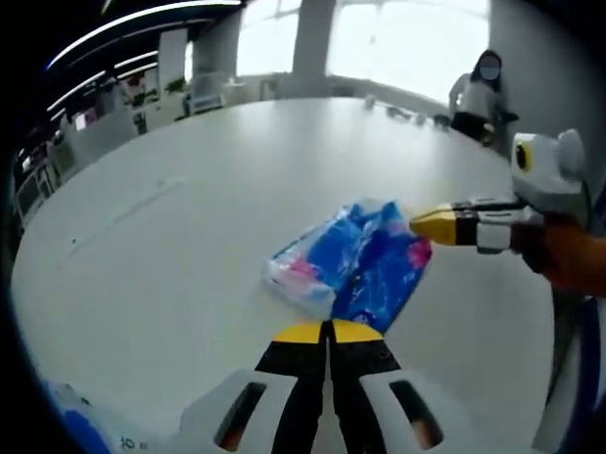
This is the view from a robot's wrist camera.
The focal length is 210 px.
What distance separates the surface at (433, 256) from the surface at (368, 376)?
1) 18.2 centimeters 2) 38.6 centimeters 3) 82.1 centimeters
1) 18.2 centimeters
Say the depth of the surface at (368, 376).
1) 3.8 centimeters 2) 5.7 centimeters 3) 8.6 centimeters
2) 5.7 centimeters
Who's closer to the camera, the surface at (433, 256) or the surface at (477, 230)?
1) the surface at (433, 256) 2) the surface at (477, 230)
2) the surface at (477, 230)
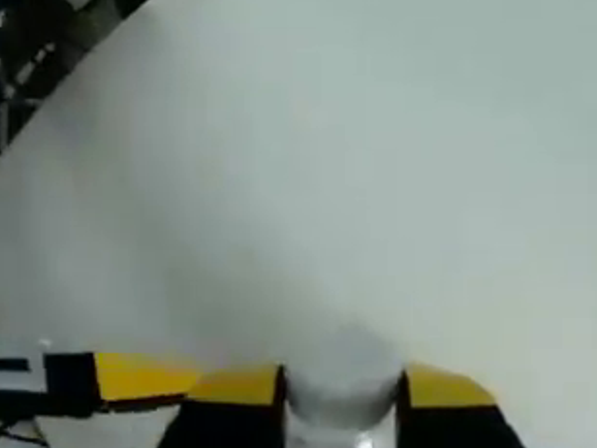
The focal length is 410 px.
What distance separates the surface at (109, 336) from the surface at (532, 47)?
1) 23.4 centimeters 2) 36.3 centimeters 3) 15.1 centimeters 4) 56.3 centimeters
2) 36.3 centimeters
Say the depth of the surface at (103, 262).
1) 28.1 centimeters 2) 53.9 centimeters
1) 28.1 centimeters
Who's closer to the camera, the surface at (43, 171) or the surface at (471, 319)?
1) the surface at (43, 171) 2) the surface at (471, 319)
2) the surface at (471, 319)
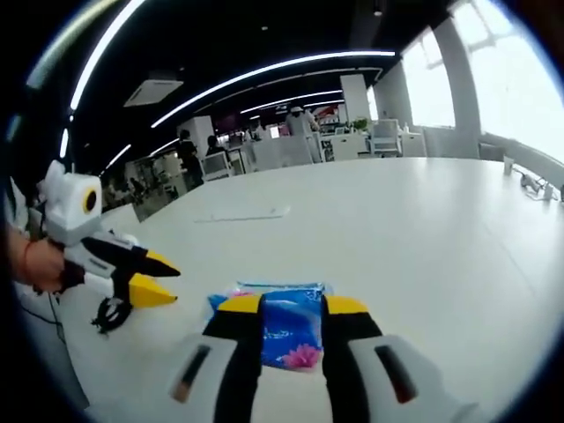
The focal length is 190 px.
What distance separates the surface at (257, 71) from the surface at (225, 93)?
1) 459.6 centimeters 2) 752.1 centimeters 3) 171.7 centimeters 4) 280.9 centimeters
3) 171.7 centimeters
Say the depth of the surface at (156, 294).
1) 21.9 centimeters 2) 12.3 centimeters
2) 12.3 centimeters
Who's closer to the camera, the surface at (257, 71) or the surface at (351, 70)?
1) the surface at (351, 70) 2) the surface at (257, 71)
2) the surface at (257, 71)
